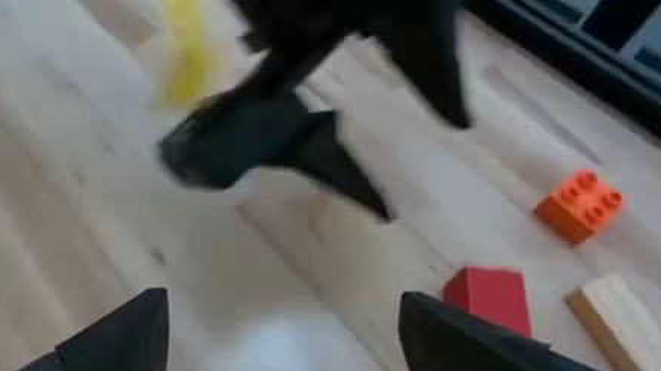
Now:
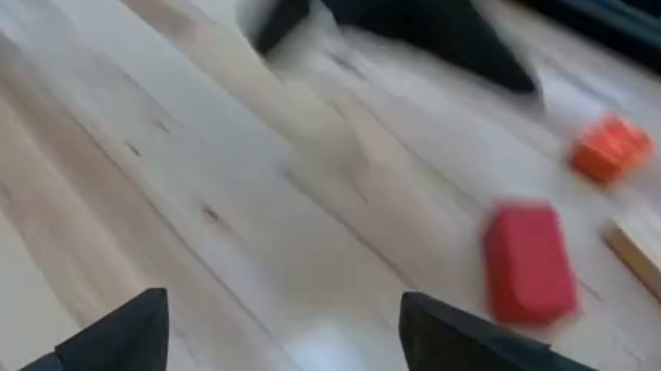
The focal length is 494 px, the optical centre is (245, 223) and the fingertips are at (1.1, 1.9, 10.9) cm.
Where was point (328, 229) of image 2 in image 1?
[278, 275]
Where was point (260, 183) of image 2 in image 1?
[210, 219]
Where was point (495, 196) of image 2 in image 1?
[457, 244]
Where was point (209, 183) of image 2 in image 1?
[155, 219]
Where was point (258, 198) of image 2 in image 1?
[207, 237]
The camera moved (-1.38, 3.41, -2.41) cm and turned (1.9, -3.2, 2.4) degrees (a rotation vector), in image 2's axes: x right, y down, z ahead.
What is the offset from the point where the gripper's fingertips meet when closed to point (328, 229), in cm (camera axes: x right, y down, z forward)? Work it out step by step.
Match in image 1: (278, 275)
Lens distortion: small
With the camera's turn undone = (278, 275) rotated by (-1.9, 3.2, -2.4) degrees = (309, 290)
Shift in y = 290 - 229 = 61 px
Pixels from centre = 290 - 223 = 67 px
Depth = (focal length · move down - pixels from centre · move ahead) / shift = (494 · 3.41 - 67 · (-2.41)) / 61 = (1684.54 - (-161.47)) / 61 = 1846.01 / 61 = 30.3 cm
Right of the camera = (x - centre x) · depth / focal length = (328 - 245) · 30.3 / 494 = 5.1 cm
Down from the camera = (y - centre y) · depth / focal length = (229 - 223) · 30.3 / 494 = 0.4 cm
Offset = (right, down, depth) - fingertips = (5.1, 0.4, 30.3) - (1.1, 1.9, 10.9) = (4.0, -1.5, 19.4) cm
Is that point where the fingertips would close? no
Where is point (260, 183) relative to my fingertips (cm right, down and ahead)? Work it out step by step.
Match in image 1: (210, 219)
Lens distortion: small
With the camera's turn undone = (210, 219) rotated by (-1.9, 3.2, -2.4) degrees = (238, 236)
Shift in y = 236 - 183 = 53 px
Pixels from centre = 236 - 223 = 13 px
Depth = (focal length · move down - pixels from centre · move ahead) / shift = (494 · 3.41 - 13 · (-2.41)) / 53 = (1684.54 - (-31.33)) / 53 = 1715.87 / 53 = 32.4 cm
Right of the camera = (x - centre x) · depth / focal length = (260 - 245) · 32.4 / 494 = 1.0 cm
Down from the camera = (y - centre y) · depth / focal length = (183 - 223) · 32.4 / 494 = -2.6 cm
Offset = (right, down, depth) - fingertips = (1.0, -2.6, 32.4) - (1.1, 1.9, 10.9) = (-0.1, -4.5, 21.5) cm
Is that point where the fingertips would close? no
